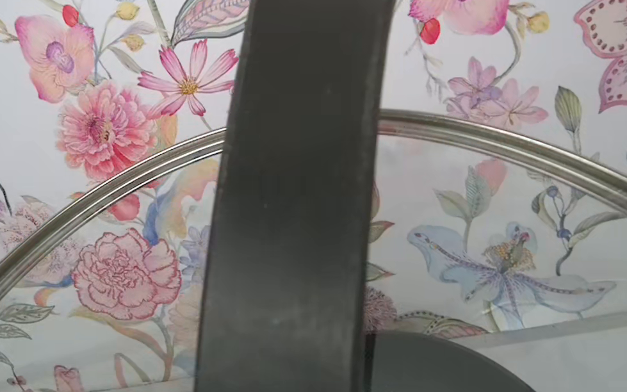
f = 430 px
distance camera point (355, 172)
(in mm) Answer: Approximately 80 mm.
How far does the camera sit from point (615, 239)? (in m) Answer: 0.528 m.
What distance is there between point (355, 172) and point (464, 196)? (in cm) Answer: About 45.1 cm.
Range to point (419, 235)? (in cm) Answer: Maybe 52.7 cm.
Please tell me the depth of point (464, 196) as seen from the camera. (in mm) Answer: Approximately 503 mm.
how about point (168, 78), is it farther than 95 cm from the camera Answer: no
